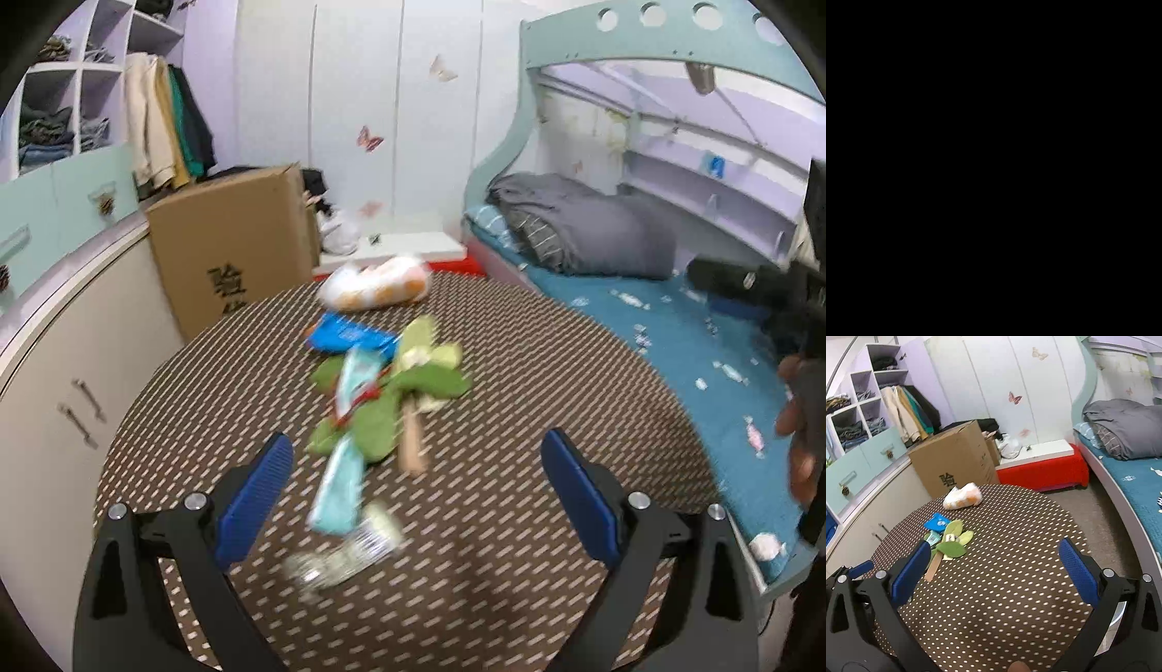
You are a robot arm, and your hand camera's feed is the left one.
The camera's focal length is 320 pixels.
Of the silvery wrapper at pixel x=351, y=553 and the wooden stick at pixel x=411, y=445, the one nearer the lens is the silvery wrapper.
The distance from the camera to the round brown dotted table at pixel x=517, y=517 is 174 mm.
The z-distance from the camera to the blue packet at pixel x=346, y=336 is 298 mm.
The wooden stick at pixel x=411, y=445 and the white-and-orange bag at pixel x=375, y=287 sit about 189 mm from each other.
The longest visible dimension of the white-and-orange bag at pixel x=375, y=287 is 134 mm.
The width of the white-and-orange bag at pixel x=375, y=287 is 52 mm.
